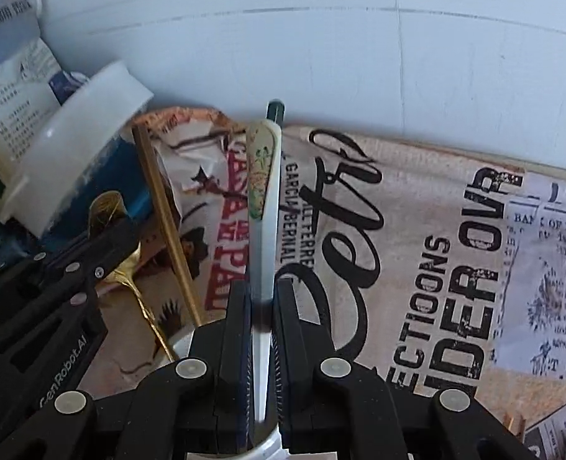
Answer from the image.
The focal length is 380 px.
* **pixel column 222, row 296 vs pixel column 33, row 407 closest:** pixel column 33, row 407
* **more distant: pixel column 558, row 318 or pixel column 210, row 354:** pixel column 558, row 318
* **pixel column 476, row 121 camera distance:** 0.277 m
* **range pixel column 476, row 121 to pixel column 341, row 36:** 0.129 m
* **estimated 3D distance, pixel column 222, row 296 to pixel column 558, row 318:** 0.288 m
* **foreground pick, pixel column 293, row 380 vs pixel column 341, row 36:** pixel column 293, row 380
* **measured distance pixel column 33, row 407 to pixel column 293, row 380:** 0.077 m
